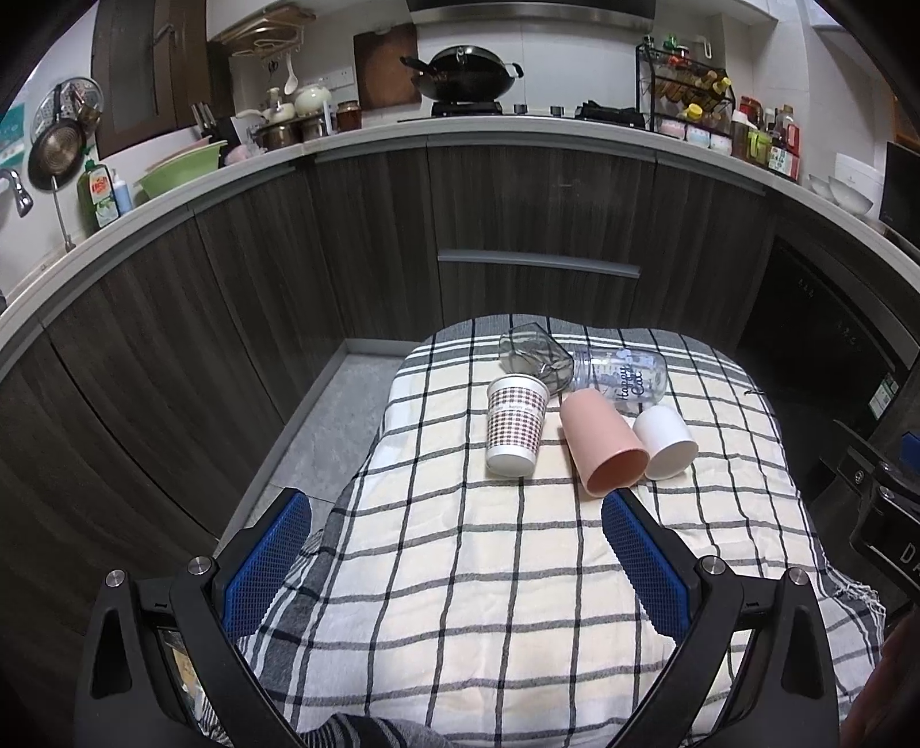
Suppose the robot is aiming for the plain white cup @ <659, 427> but is positioned above the dotted paper cup @ <518, 398> by mistake. To fix this, should it move right or left? Answer in JSON.
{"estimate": "right"}
If the dotted paper cup @ <518, 398> tows the plain white cup @ <659, 427> behind it, which way is the pair heading in the image, left or right? Answer in JSON.
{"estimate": "left"}
